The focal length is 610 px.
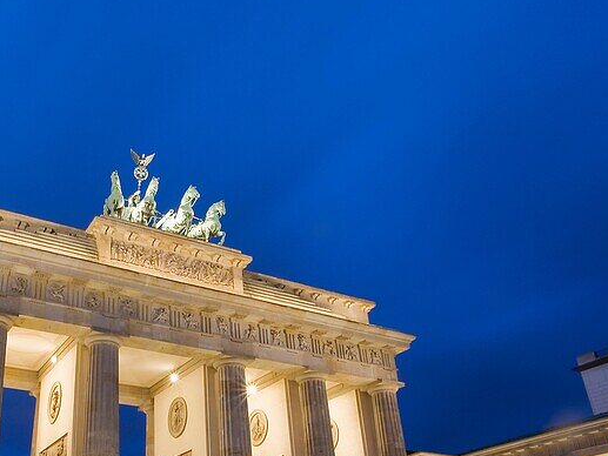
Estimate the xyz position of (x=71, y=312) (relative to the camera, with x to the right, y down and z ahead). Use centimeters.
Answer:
(-887, 317, 2173)

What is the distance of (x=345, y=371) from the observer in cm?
2921

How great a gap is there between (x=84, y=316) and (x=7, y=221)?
5162mm

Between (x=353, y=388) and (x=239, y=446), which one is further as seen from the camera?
(x=353, y=388)

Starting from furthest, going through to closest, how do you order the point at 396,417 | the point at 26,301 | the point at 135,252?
1. the point at 396,417
2. the point at 135,252
3. the point at 26,301

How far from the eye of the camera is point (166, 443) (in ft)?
90.5

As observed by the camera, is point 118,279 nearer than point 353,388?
Yes

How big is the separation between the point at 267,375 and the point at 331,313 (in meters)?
4.48

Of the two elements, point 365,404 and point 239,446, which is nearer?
point 239,446

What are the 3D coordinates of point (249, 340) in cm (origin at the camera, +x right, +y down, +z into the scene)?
(-247, 505, 2681)

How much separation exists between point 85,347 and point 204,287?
5838mm

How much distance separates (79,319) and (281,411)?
11301mm

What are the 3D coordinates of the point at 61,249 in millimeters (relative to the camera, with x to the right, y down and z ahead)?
(-9877, 838, 23422)

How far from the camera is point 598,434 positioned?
34.6 metres

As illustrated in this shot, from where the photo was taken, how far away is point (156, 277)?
24.3 m

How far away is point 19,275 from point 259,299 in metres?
10.9

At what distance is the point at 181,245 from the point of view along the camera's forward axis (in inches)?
1059

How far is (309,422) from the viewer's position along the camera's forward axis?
26886 millimetres

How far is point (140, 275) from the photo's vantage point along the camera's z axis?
2380 cm

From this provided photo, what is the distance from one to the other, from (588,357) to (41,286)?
44.8m

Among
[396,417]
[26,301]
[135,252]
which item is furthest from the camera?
[396,417]

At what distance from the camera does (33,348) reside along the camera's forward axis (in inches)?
973

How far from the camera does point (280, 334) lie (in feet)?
92.3
